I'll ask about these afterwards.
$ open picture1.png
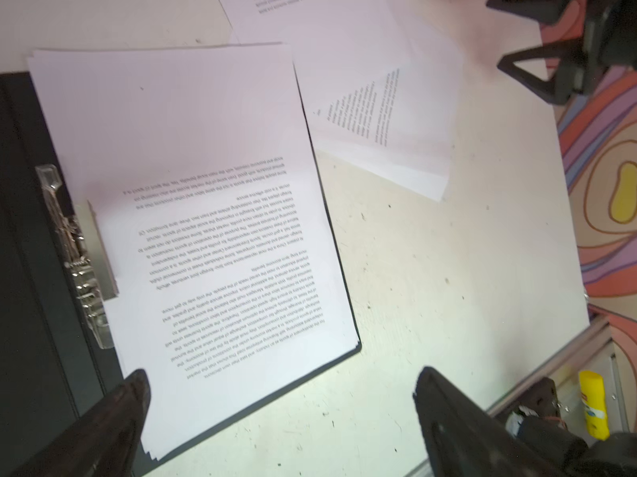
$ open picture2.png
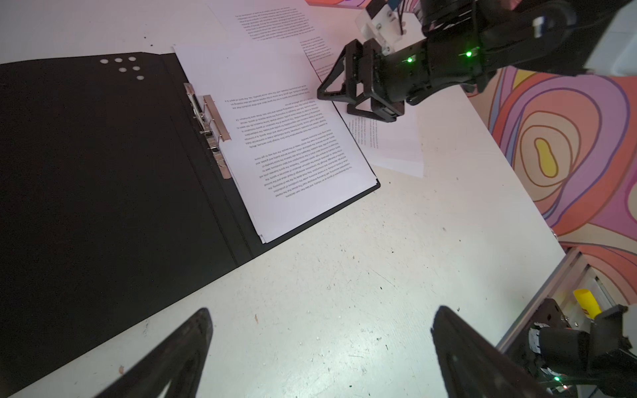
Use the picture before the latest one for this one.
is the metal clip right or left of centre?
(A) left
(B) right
A

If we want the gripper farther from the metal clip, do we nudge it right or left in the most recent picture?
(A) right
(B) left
A

